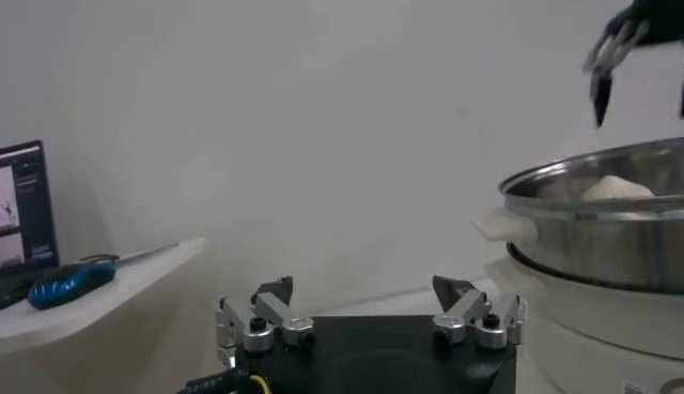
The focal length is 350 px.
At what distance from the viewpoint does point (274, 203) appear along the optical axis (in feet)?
2.284

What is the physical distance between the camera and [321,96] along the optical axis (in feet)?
2.150

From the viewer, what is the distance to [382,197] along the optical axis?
0.676m

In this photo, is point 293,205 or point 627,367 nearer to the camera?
point 627,367

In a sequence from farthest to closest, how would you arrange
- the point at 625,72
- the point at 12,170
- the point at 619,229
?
the point at 12,170
the point at 625,72
the point at 619,229

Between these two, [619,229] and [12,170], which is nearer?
[619,229]

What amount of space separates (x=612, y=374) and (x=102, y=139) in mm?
877

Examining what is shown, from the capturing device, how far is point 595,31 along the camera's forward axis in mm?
596

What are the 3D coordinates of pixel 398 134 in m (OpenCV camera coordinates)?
(0.098, -0.122, 0.653)

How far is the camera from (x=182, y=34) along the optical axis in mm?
668

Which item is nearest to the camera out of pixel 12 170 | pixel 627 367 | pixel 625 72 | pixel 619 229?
pixel 619 229

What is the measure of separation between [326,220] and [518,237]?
0.416 meters

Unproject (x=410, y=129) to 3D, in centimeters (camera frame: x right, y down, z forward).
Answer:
(12.1, -13.1, 64.9)

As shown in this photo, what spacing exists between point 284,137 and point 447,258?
1.287 feet

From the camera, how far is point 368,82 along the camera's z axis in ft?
2.110

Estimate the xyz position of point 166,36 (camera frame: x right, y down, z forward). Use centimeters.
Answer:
(-34.6, -31.4, 67.2)

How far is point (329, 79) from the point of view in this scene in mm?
649

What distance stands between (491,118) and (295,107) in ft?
1.182

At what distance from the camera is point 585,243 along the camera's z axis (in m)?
0.279

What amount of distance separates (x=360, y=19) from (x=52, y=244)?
709 millimetres

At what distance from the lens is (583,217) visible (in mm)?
275

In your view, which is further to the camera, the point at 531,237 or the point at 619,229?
the point at 531,237

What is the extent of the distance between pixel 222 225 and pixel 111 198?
0.245m
